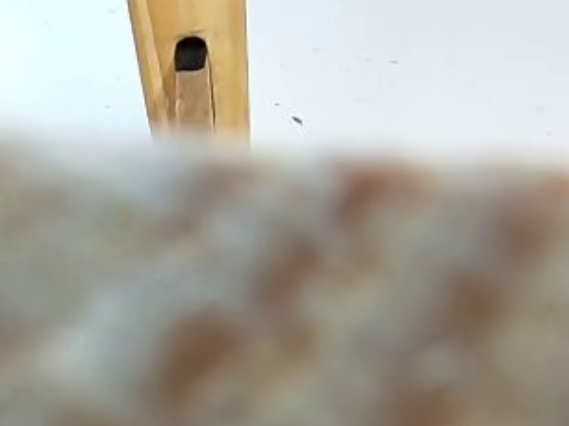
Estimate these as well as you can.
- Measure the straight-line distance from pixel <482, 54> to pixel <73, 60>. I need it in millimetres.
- 314 millimetres
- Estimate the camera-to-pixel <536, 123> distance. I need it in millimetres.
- 446 millimetres
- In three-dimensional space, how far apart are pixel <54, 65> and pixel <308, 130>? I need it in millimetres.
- 165 millimetres
